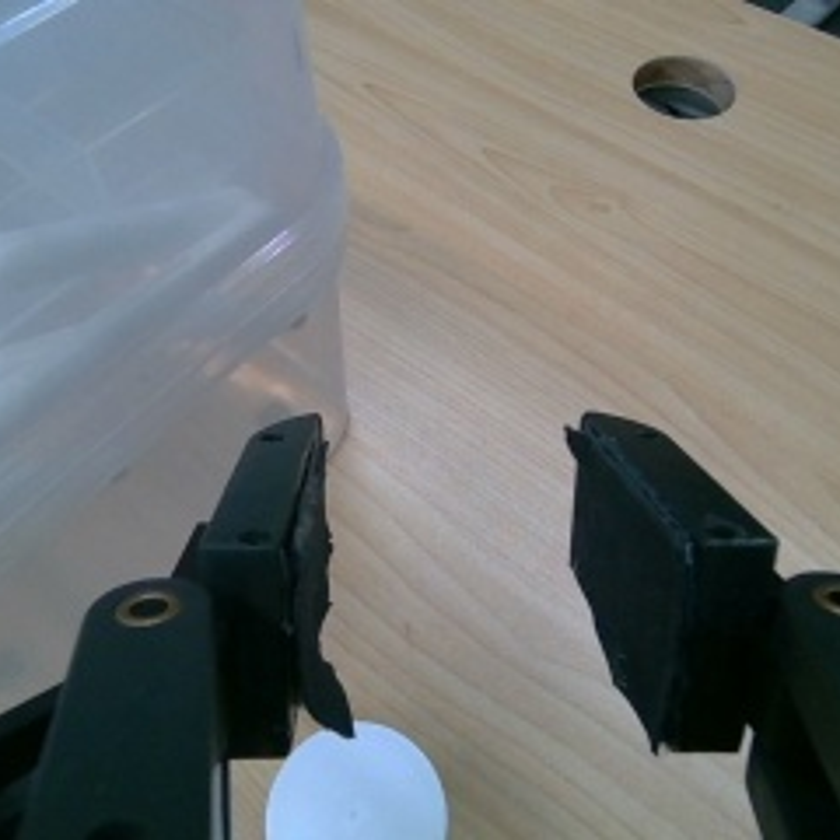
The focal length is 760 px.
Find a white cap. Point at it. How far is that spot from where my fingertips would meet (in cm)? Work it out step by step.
Where the fingertips would meet: at (447, 464), depth ≈ 11.2 cm
White cap: at (355, 792), depth ≈ 16.8 cm
Ahead = object depth − fingertip depth = 16.8 − 11.2 = 5.6 cm
Right of the fingertips ≈ -1.6 cm
Down from the fingertips ≈ 7.6 cm
Straight-line distance = √(ahead² + right² + down²) = √(5.6² + (-1.6)² + 7.6²) = 9.6 cm
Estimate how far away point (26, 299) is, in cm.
14.4
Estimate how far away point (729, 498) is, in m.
0.078
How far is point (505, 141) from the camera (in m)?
0.357
